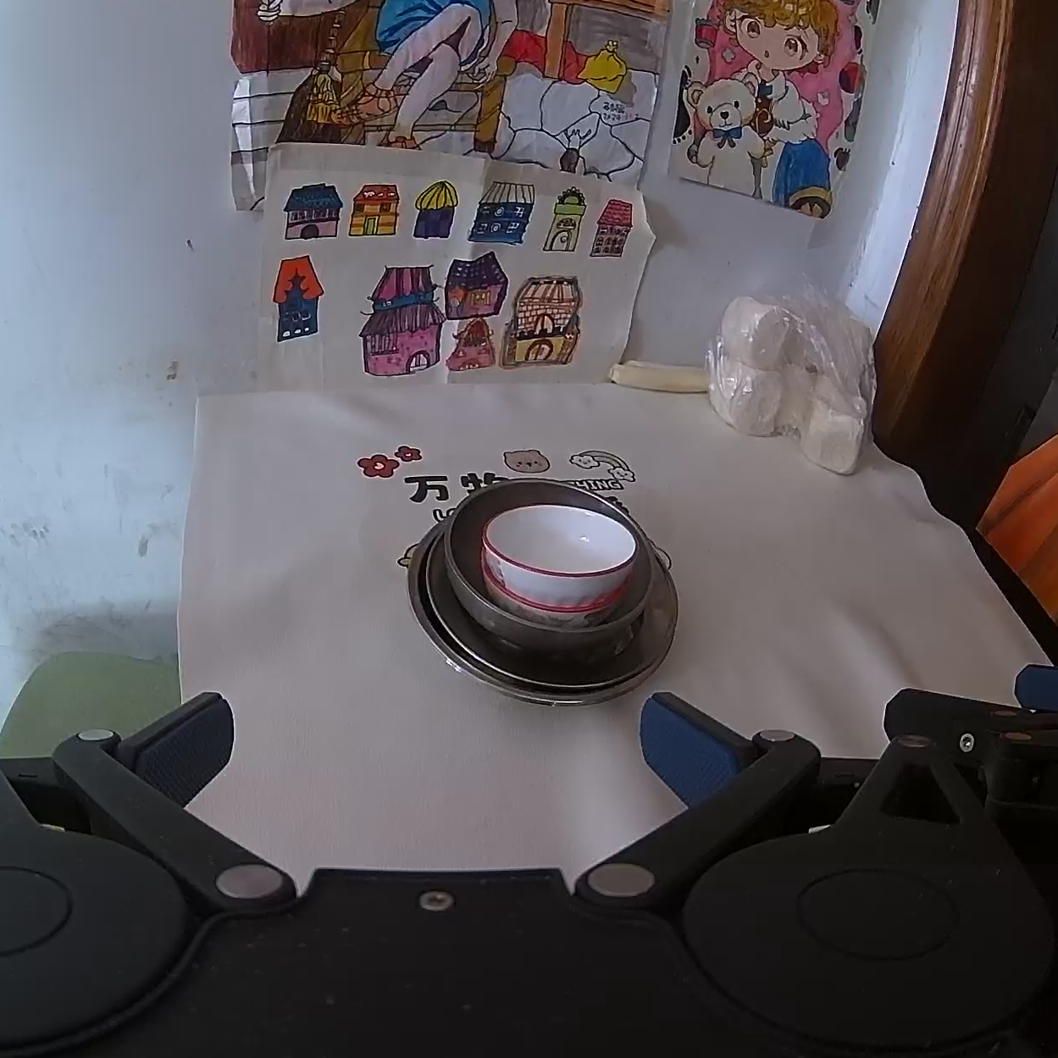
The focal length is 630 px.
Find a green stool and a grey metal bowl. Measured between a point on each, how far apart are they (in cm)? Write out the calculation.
Green stool: pixel (74, 690), depth ≈ 60.5 cm
Grey metal bowl: pixel (596, 641), depth ≈ 33.8 cm
Gap across the image ≈ 50.0 cm
Depth gap = 60.5 - 33.8 = 26.7 cm
Total distance = √(gap across the image² + depth gap²) = √(50.0² + 26.7²) = 56.7 cm
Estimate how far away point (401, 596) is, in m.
0.41
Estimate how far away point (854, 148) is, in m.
0.51
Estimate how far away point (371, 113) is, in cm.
42.5
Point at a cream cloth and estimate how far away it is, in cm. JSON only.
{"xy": [827, 595], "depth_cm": 44.4}
